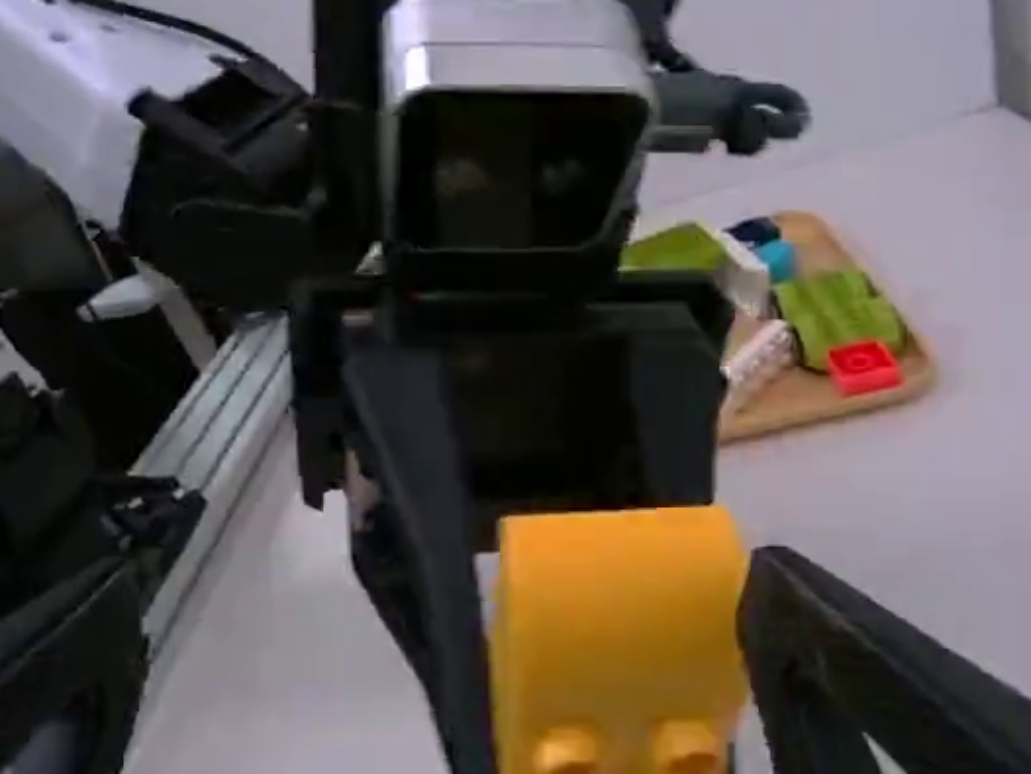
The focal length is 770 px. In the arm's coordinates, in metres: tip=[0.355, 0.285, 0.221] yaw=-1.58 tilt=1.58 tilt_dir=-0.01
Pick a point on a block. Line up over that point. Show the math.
Block: pixel (622, 628)
Going straight down, the gripper lands at: (496, 694)
Error right in the picture: about 0.019 m
Error up in the picture: about 0.000 m
Picture right, in the arm's axes = (cos(yaw), sin(yaw)) = (cos(-1.58), sin(-1.58)) = (-0.009, -1.000)
Picture up, in the arm's axes = (-sin(yaw), cos(yaw)) = (1.000, -0.009)
Move = error right * picture right + error up * picture up = 0.019 * (-0.009, -1.000) + 0.000 * (1.000, -0.009) = (0.000, -0.019) m
Goal = tip + move = (0.355, 0.285) + (0.000, -0.019) = (0.355, 0.266) m
Length of the move = sqrt(0.000^2 + (-0.019)^2) = 0.019 m
Lined up before moving (within 0.02 m)? 0.019 < 0.02, so yes
